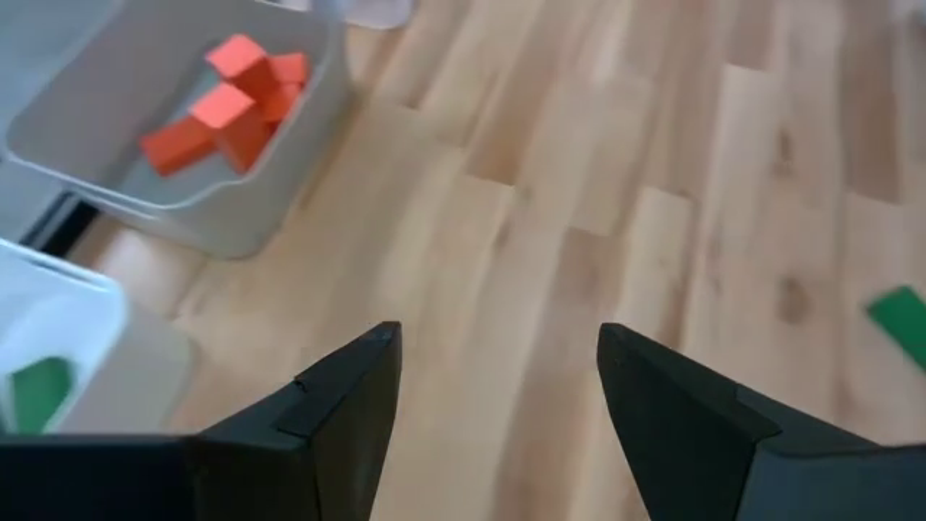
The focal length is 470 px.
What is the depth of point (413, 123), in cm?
36.3
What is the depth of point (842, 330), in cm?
29.1
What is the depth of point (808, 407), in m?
0.27
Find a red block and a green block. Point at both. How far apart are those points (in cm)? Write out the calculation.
Red block: pixel (226, 109), depth ≈ 28.9 cm
Green block: pixel (899, 310), depth ≈ 28.4 cm
Gap in the image plane ≈ 43.2 cm
Depth gap = 28.9 − 28.4 = 0.5 cm
Distance = √(gap in the image plane² + depth gap²) = √(43.2² + 0.5²) = 43.2 cm
